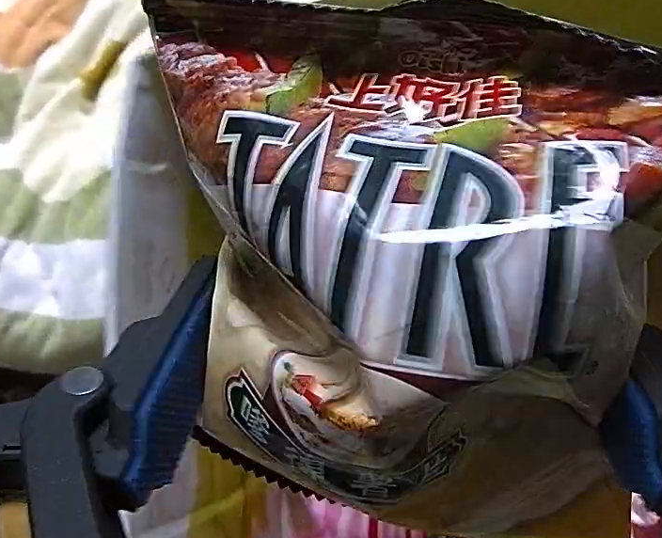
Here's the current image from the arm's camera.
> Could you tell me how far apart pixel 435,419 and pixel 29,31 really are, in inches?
around 27.1 inches
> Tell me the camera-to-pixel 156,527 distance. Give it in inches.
around 6.8 inches
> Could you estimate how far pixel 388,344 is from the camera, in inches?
around 3.0 inches
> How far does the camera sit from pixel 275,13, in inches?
around 4.0 inches
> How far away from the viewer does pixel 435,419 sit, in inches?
around 3.2 inches
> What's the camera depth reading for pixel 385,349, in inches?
around 3.0 inches
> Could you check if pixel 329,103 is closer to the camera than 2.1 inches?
no
